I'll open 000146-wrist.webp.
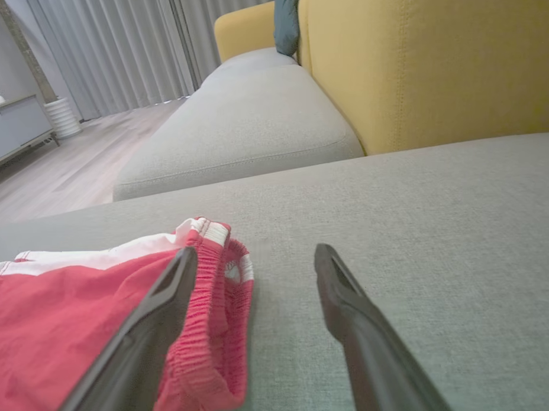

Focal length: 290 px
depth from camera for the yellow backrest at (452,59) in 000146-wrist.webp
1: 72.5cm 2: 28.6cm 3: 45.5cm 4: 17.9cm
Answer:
3
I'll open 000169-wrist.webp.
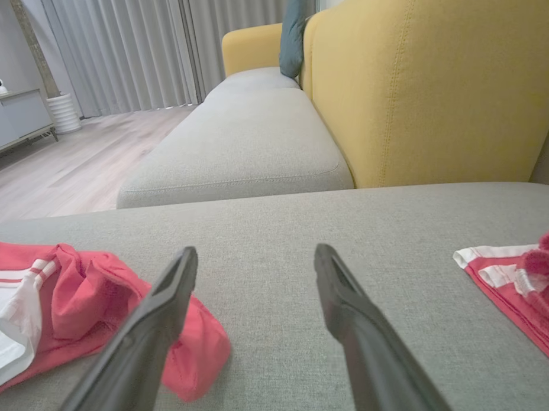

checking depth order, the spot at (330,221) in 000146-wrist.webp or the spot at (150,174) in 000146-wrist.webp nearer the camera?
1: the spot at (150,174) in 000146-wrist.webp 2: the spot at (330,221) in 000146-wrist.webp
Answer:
2
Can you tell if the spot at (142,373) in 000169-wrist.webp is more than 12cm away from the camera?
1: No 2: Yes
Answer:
1
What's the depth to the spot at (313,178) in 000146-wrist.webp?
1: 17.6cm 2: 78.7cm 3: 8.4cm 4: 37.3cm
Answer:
4
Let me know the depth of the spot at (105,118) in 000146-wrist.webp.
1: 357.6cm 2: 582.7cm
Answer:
1
